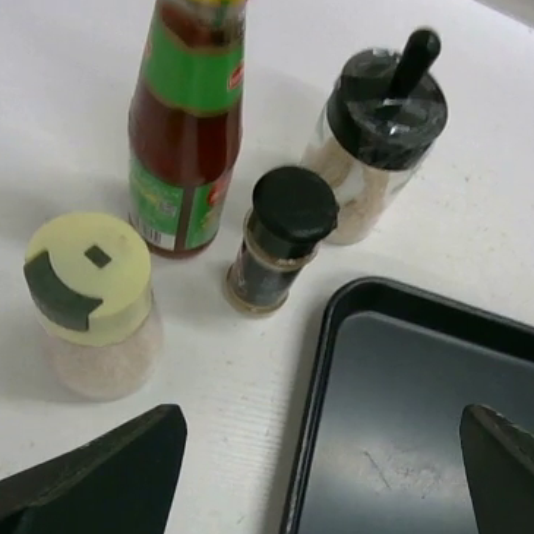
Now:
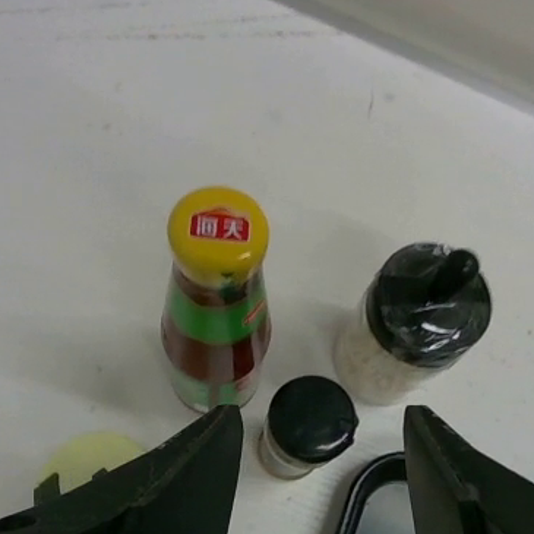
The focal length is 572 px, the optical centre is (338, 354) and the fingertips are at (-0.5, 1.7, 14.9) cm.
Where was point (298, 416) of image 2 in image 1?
[283, 198]
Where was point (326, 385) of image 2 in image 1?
[307, 173]
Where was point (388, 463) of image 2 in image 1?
[357, 289]
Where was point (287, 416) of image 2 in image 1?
[272, 199]
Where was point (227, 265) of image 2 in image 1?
out of view
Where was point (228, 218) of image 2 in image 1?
out of view
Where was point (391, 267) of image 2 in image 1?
[351, 69]
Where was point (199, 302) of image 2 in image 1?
[187, 39]
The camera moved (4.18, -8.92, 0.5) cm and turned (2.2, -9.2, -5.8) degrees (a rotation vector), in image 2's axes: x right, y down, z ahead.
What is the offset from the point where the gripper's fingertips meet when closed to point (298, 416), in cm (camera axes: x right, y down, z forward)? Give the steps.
Match in image 1: (283, 198)
Lens distortion: small
Corrected for the turn = (283, 198) rotated by (-2.2, 9.2, 5.8) degrees = (390, 221)
Disparity in y = 221 - 416 = -195 px
Pixels from centre = 221 - 354 = -133 px
Depth = (focal length · move down - pixels from centre · move ahead) / disparity = (572 · (-8.92) - (-133) · 0.5) / (-195) = (-5102.24 - (-66.5)) / (-195) = -5035.74 / (-195) = 25.8 cm
Right of the camera = (x - centre x) · depth / focal length = (298 - 338) · 25.8 / 572 = -1.8 cm
Down from the camera = (y - centre y) · depth / focal length = (416 - 354) · 25.8 / 572 = 2.8 cm
From the fingertips = (right, down, depth) - fingertips = (-1.8, 2.8, 25.8) - (-0.5, 1.7, 14.9) = (-1.3, 1.1, 10.9) cm
Between the fingers? no
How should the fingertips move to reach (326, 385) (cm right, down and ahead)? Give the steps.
Match in image 1: (307, 173)
Lens distortion: small
Corrected for the turn = (307, 173) rotated by (-2.2, 9.2, 5.8) degrees = (416, 198)
Disparity in y = 198 - 385 = -187 px
Pixels from centre = 198 - 354 = -156 px
Depth = (focal length · move down - pixels from centre · move ahead) / disparity = (572 · (-8.92) - (-156) · 0.5) / (-187) = (-5102.24 - (-78)) / (-187) = -5024.24 / (-187) = 26.9 cm
Right of the camera = (x - centre x) · depth / focal length = (326 - 338) · 26.9 / 572 = -0.6 cm
Down from the camera = (y - centre y) · depth / focal length = (385 - 354) · 26.9 / 572 = 1.5 cm
From the fingertips = (right, down, depth) - fingertips = (-0.6, 1.5, 26.9) - (-0.5, 1.7, 14.9) = (-0.1, -0.2, 12.0) cm
Between the fingers? no
